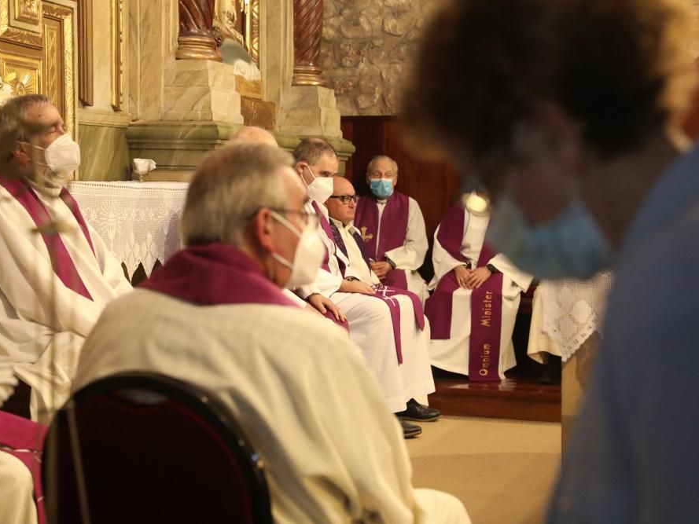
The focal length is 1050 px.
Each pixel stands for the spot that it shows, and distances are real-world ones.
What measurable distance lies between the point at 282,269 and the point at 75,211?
2412 millimetres

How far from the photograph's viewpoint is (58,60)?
5.73m

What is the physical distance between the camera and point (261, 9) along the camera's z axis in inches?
332

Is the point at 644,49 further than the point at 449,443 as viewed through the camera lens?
No

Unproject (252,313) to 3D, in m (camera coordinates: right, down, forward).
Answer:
(-0.18, 0.09, 1.96)

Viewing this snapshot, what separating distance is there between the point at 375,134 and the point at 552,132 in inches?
325

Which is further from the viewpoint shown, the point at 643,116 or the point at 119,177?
the point at 119,177

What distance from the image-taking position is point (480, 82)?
1.05 m

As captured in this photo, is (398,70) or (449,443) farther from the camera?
(398,70)

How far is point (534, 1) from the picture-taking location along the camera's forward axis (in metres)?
1.01

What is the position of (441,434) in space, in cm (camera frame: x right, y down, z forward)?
(53, 99, 606)

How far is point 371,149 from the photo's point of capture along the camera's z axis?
924cm

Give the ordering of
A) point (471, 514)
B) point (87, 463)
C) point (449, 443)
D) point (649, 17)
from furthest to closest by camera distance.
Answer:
1. point (449, 443)
2. point (471, 514)
3. point (87, 463)
4. point (649, 17)

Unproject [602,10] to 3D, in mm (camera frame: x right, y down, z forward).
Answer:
(238, -236, 987)

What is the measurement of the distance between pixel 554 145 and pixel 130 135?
587 cm

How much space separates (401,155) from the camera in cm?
914

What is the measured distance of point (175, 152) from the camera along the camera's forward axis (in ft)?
21.5

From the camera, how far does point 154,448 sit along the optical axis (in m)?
1.76

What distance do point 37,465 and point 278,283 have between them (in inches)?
39.6

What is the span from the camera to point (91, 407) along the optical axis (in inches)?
70.3

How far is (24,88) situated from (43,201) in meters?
1.20

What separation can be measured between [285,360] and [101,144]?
4.84m

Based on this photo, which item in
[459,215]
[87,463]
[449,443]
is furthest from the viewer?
[459,215]
